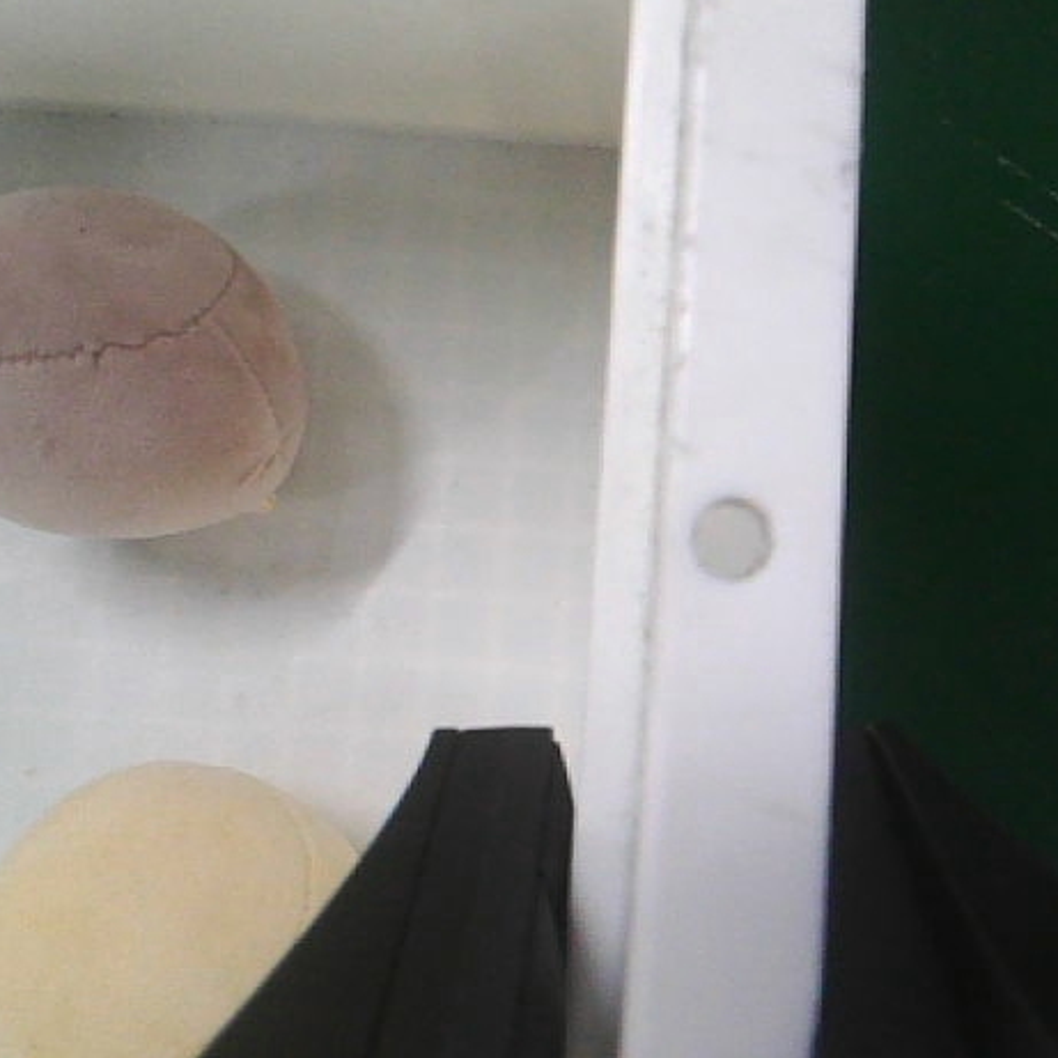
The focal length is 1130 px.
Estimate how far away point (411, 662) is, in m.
0.297
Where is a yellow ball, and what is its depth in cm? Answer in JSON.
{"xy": [134, 935], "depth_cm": 22.2}
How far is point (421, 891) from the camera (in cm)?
8.4
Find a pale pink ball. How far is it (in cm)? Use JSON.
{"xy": [97, 363], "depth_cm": 22.8}
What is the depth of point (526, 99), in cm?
28.9
